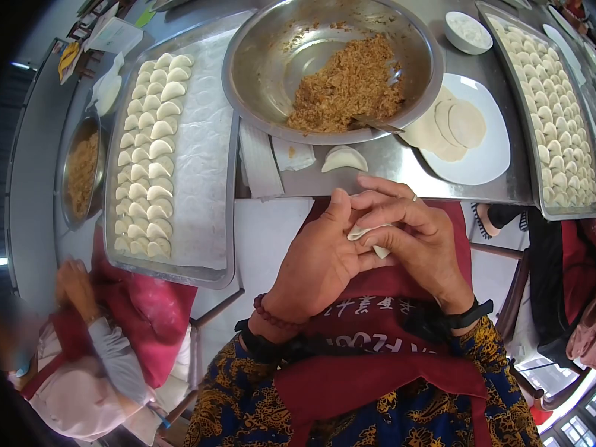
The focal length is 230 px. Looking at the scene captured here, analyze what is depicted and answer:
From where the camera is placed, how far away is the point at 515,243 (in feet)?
2.318

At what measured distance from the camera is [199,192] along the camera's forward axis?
1.140 ft

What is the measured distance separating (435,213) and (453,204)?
0.269m

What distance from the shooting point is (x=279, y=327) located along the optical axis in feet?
0.693

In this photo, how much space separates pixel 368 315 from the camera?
0.910ft

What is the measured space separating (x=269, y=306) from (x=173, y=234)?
0.253 metres

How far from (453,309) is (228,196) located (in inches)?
12.14

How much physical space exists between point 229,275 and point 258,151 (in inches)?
6.71

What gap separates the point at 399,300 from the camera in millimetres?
289

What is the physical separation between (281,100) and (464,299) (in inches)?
14.31

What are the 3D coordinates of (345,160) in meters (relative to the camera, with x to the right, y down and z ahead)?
(0.061, -0.083, 0.287)

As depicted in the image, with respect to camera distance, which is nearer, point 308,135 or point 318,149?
point 308,135

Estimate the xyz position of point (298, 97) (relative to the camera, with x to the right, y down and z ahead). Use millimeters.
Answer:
(-3, -182, 298)

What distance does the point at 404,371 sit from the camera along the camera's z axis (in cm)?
15.3

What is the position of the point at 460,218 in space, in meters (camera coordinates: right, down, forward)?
(0.316, -0.011, 0.365)

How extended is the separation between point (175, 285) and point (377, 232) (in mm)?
515

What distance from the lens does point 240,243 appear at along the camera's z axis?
0.881m

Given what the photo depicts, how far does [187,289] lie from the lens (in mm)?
557

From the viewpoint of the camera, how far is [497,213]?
60.5 cm
